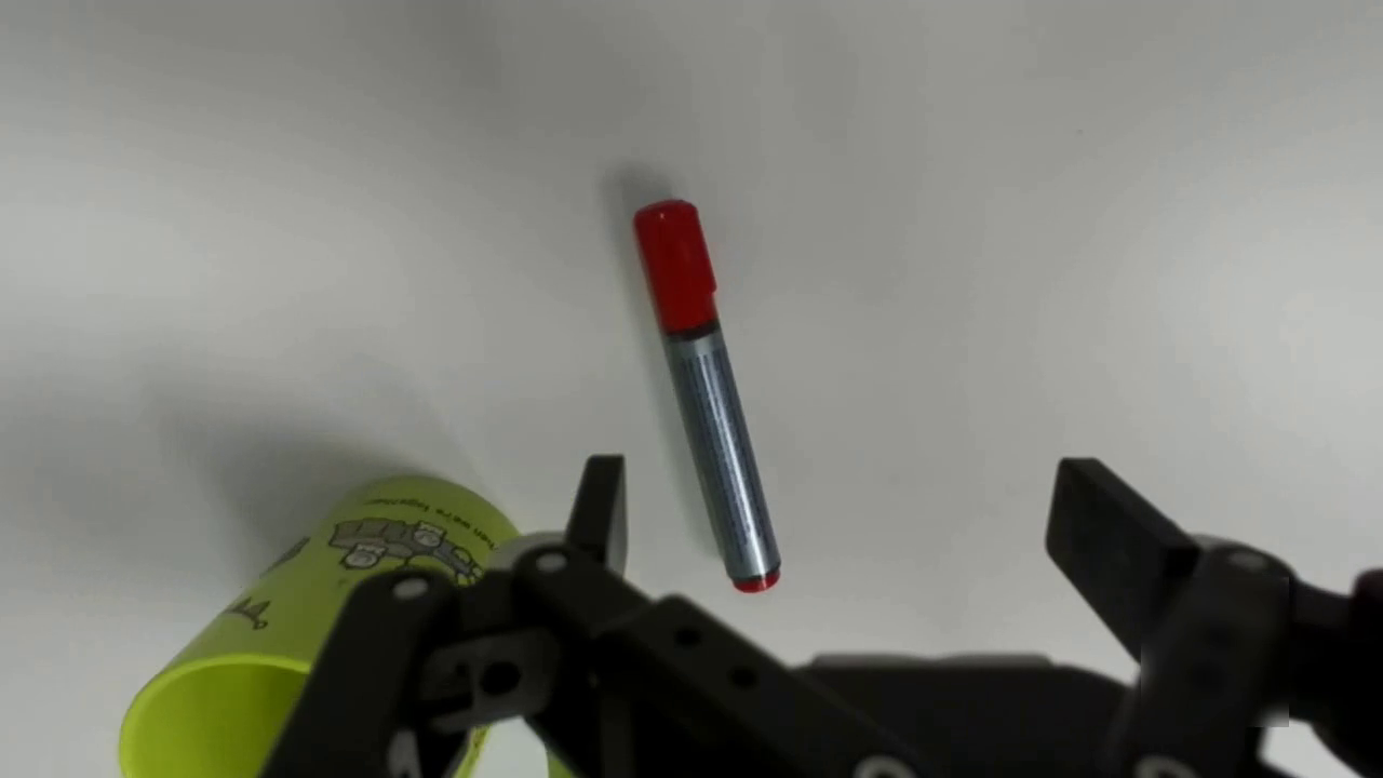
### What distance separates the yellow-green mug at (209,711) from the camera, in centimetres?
The camera is 22.7 centimetres from the yellow-green mug at (209,711).

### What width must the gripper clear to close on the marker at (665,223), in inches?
Around 0.7 inches across.

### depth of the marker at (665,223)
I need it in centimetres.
Roughly 22.2 centimetres.

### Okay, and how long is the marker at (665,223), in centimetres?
Probably 12.7 centimetres.

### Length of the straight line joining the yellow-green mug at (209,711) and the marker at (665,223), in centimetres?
I'd say 19.0 centimetres.

